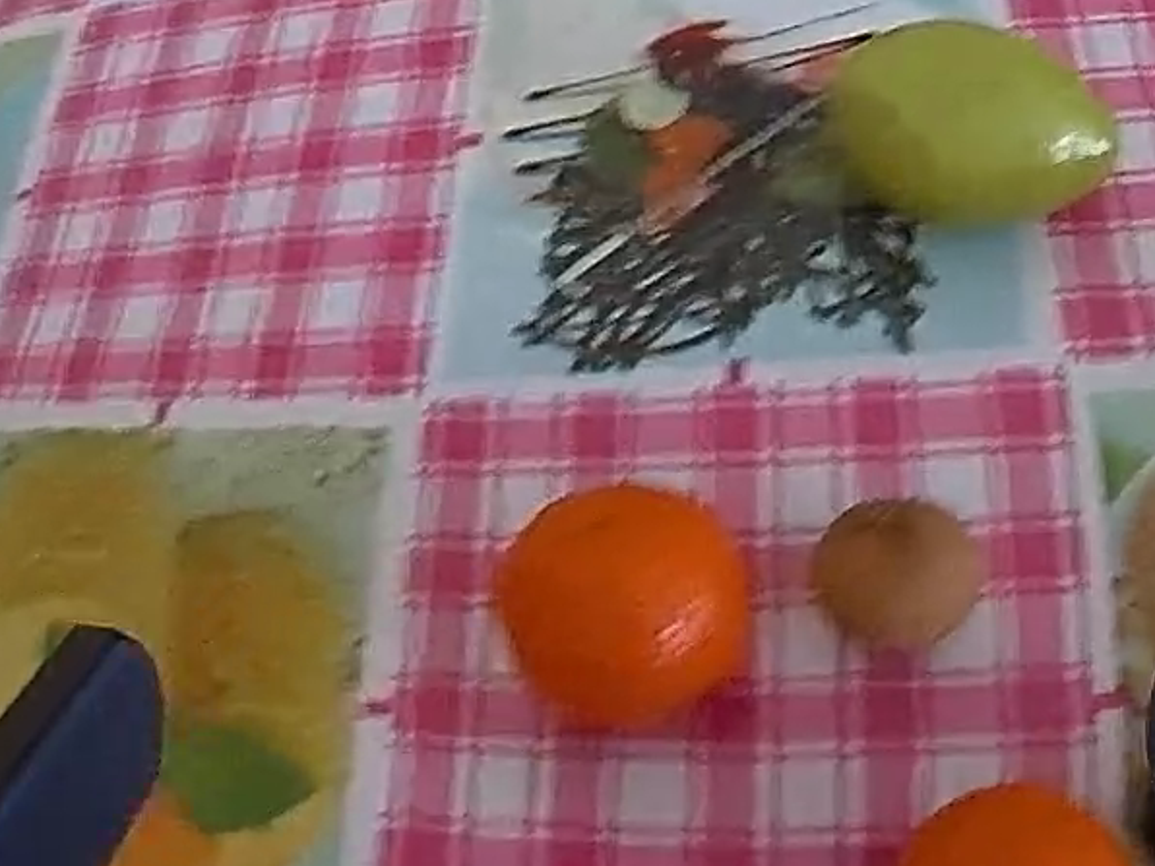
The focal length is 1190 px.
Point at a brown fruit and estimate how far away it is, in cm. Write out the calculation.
Location: (898, 562)
Edges: (811, 574), (981, 574)
Apparent size = 981 − 811 = 170 px
True size ≈ 2.7 cm
Distance from the camera = focal length × true size / apparent size = 1190 × 2.7 / 170 = 18.9 cm
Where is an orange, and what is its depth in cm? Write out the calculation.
Location: (619, 587)
Edges: (511, 648), (742, 556)
Apparent size = √((742 − 511)² + (648 − 556)²) = 249 px
True size ≈ 3.9 cm
Distance from the camera = focal length × true size / apparent size = 1190 × 3.9 / 249 = 18.6 cm
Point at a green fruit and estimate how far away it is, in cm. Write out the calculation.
Location: (964, 124)
Edges: (971, 24), (971, 225)
Apparent size = 225 − 24 = 201 px
True size ≈ 3.8 cm
Distance from the camera = focal length × true size / apparent size = 1190 × 3.8 / 201 = 22.5 cm
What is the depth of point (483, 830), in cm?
19.0
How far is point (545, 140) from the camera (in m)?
0.26
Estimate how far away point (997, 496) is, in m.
0.20
